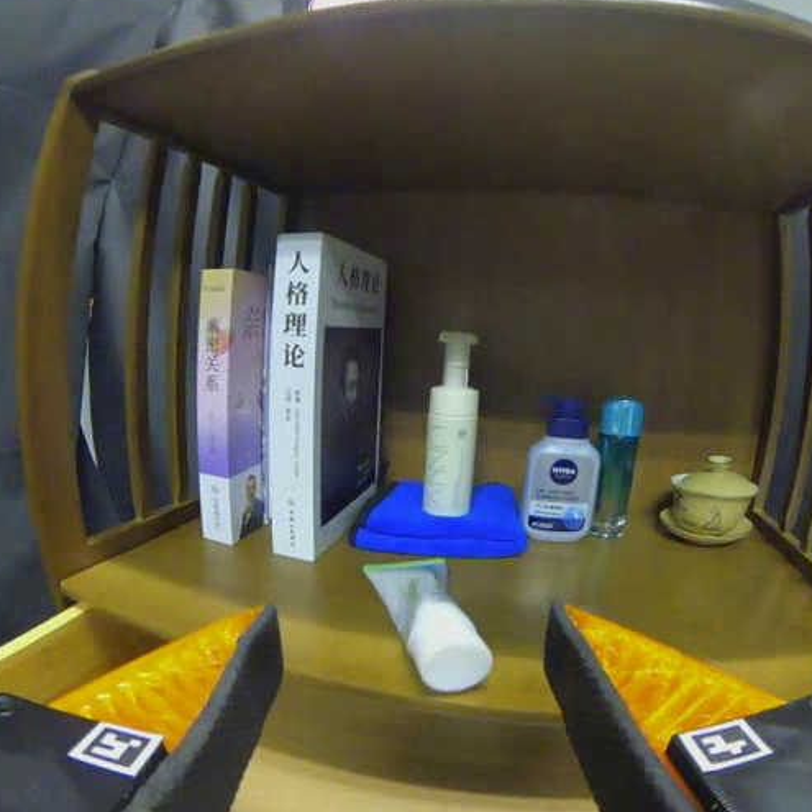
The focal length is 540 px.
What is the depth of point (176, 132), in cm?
34.3
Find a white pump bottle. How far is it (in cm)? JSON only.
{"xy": [455, 401], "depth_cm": 45.4}
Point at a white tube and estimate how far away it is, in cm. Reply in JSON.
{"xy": [442, 638], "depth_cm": 22.9}
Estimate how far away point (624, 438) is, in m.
0.429
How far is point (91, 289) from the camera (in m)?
0.803
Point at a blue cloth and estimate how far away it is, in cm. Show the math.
Location: (478, 535)
Endpoints: (363, 520), (519, 520)
Apparent size = 519 - 363 = 156 px
Real size ~ 12.5 cm
Depth = focal length * real size / apparent size = 540 * 12.5 / 156 = 43.3 cm
